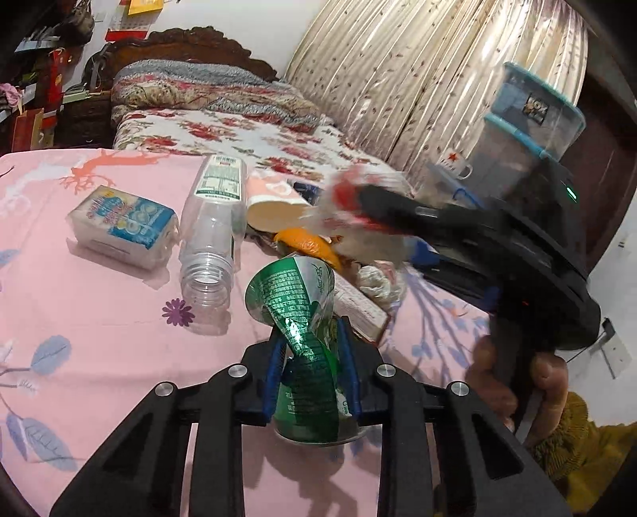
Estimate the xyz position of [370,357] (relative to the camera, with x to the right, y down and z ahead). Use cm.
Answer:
(2.2, 3.5, 8.9)

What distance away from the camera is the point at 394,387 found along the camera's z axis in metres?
0.07

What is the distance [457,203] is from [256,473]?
2.717 ft

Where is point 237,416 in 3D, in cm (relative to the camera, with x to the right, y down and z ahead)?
(-2.3, 4.7, 6.4)

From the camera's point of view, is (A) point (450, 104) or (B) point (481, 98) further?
(A) point (450, 104)

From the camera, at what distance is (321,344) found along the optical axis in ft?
0.34

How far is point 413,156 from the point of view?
1.35 meters

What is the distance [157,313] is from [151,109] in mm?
1230

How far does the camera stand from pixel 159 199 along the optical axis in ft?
0.85

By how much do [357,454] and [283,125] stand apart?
159.8 centimetres

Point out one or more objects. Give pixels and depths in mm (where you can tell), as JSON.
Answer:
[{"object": "bed", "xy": [239, 135], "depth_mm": 882}, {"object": "uncapped clear plastic bottle", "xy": [211, 235]}, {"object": "crushed green can", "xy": [309, 318], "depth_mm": 107}, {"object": "flat printed box", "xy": [358, 306], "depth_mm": 230}, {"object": "table", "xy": [100, 318]}, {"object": "tipped paper cup", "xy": [271, 199], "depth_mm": 268}]

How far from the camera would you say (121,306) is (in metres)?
0.14

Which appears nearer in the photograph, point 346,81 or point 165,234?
point 165,234

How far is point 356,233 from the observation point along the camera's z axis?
0.461 ft

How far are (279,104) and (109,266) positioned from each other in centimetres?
162.8

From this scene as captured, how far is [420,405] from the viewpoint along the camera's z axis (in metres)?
0.06

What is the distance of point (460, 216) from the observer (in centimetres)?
9.7

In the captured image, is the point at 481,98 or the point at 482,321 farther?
the point at 481,98
